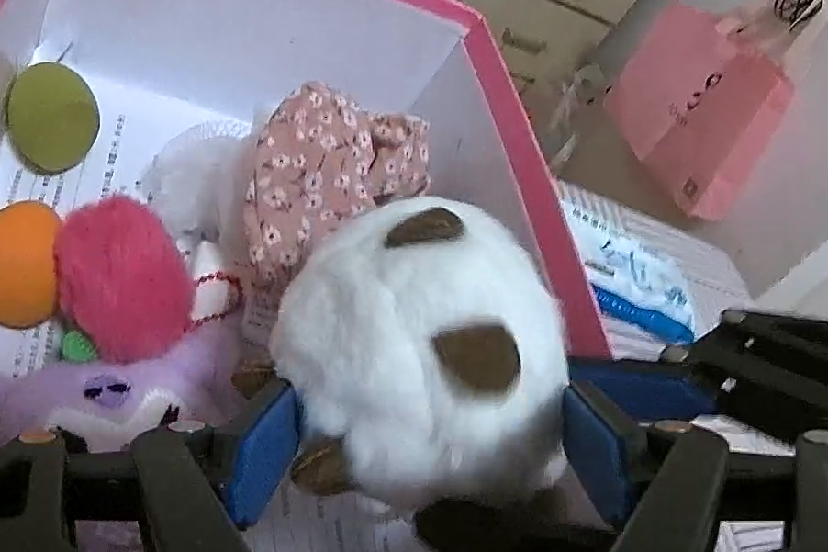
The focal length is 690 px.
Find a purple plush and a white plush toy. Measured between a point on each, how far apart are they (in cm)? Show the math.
Purple plush: pixel (97, 394), depth ≈ 18.6 cm
White plush toy: pixel (419, 339), depth ≈ 13.9 cm
Offset in the image plane ≈ 10.1 cm
Depth offset = 18.6 - 13.9 = 4.7 cm
Total distance = sqrt(offset in the image plane^2 + depth offset^2) = sqrt(10.1^2 + 4.7^2) = 11.1 cm
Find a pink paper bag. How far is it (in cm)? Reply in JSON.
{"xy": [703, 118], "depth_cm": 101.1}
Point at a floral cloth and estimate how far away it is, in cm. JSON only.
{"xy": [327, 164], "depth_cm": 24.0}
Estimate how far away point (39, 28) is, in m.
0.272
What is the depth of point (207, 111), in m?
0.336
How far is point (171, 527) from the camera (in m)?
0.073
